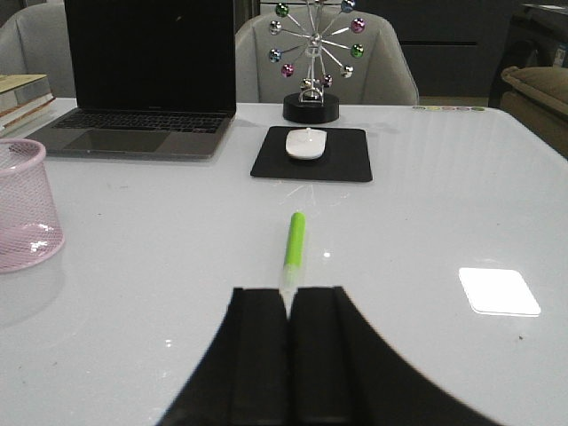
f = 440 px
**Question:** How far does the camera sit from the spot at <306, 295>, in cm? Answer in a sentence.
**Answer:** From the viewpoint of this photo, the spot at <306, 295> is 11.2cm away.

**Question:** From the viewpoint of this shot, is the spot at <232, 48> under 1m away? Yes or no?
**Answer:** Yes.

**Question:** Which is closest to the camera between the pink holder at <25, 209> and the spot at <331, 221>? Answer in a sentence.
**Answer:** Weighing the pink holder at <25, 209> against the spot at <331, 221> for camera distance, the nearer is the pink holder at <25, 209>.

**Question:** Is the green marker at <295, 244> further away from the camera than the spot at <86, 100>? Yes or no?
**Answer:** No.

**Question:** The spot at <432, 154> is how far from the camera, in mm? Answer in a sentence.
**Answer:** The depth of the spot at <432, 154> is 657mm.

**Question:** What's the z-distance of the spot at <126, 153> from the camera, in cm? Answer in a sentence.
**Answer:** Seen from the camera, the spot at <126, 153> lies at a depth of 63.8cm.

